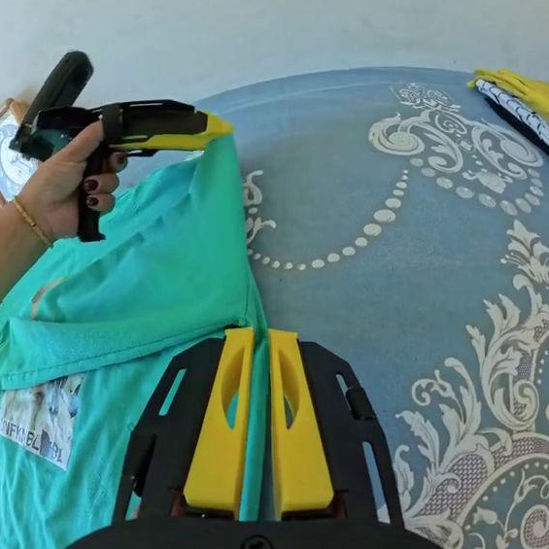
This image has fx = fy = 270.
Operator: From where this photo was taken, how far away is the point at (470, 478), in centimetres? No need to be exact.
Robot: About 12 cm.
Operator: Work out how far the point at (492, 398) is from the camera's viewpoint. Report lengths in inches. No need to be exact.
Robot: Estimated at 6 in.
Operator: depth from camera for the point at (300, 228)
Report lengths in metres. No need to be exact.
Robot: Around 0.28 m.
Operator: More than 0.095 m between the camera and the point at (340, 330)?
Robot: Yes
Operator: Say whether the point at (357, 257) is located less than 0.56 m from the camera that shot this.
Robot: Yes
